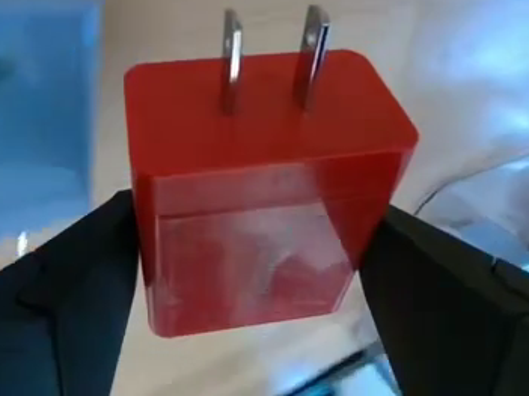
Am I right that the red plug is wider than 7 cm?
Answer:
nope
